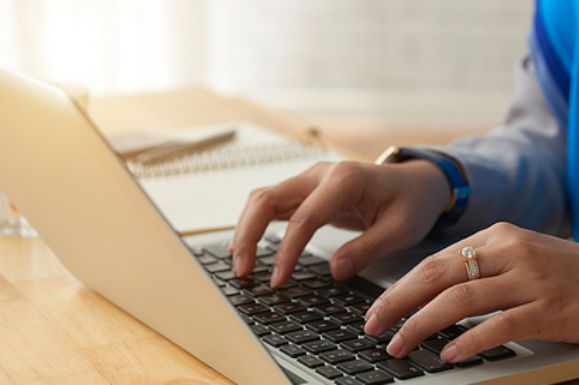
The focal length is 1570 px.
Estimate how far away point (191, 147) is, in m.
1.437
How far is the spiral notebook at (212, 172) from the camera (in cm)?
134.1
